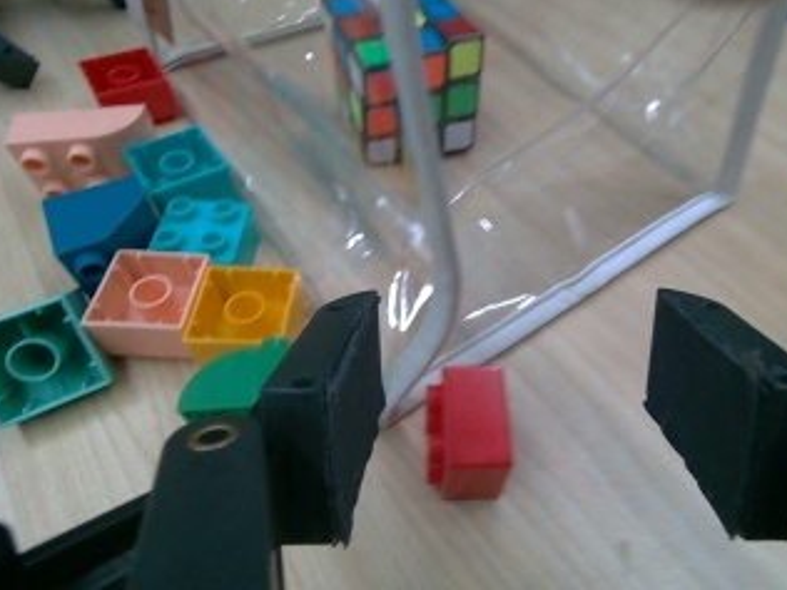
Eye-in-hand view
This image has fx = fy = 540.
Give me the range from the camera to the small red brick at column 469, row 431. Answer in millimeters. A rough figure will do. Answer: 153 mm
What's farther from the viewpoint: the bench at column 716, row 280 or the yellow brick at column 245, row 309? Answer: the bench
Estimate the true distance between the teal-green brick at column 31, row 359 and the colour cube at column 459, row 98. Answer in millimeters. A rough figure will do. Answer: 189 mm
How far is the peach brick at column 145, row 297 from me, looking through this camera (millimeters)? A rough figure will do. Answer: 187 mm
